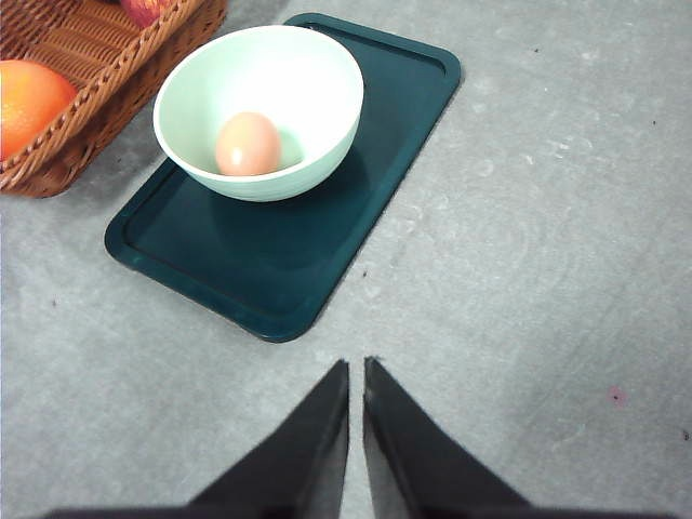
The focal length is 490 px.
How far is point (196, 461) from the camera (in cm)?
27.0
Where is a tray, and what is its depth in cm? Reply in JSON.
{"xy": [263, 264], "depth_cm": 31.9}
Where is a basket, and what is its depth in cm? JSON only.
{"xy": [119, 62], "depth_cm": 33.3}
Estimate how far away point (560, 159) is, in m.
0.34
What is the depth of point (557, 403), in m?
0.27
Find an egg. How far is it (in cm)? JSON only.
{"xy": [249, 143], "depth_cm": 30.8}
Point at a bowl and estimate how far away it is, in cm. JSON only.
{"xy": [292, 75], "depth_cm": 35.2}
